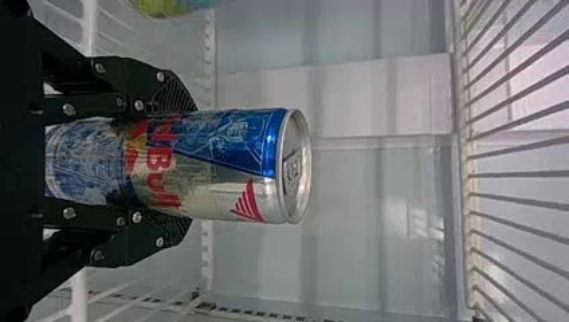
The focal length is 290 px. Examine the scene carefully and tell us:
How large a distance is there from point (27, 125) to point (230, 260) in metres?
0.301

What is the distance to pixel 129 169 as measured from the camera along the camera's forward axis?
133 millimetres

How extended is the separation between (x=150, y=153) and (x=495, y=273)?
1.047 feet

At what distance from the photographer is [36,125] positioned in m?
0.085

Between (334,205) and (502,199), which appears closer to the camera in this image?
(502,199)

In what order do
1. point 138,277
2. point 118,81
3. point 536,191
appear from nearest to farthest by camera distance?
point 118,81, point 536,191, point 138,277

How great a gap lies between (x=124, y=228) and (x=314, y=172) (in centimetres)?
23.7

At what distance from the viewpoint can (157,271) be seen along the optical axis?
337 mm

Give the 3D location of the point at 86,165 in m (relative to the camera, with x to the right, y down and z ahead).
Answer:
(-0.098, 0.003, 0.140)

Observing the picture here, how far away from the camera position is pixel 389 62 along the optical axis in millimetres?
310

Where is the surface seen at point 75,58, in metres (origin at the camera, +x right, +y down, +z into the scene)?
(-0.080, -0.038, 0.109)

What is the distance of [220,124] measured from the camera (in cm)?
12.9

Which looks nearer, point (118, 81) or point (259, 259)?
point (118, 81)

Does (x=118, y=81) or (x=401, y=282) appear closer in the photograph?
(x=118, y=81)

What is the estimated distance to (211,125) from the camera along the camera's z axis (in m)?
0.130

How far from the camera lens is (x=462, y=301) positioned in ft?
0.944

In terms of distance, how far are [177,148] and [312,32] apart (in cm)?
27.9

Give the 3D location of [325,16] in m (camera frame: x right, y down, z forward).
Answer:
(0.044, -0.172, 0.349)

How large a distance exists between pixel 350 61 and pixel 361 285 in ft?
0.830

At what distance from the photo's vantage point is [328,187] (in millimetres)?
333

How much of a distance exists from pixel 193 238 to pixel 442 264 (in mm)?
278

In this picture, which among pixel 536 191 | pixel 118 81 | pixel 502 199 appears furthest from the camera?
pixel 536 191

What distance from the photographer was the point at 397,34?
32.7 centimetres
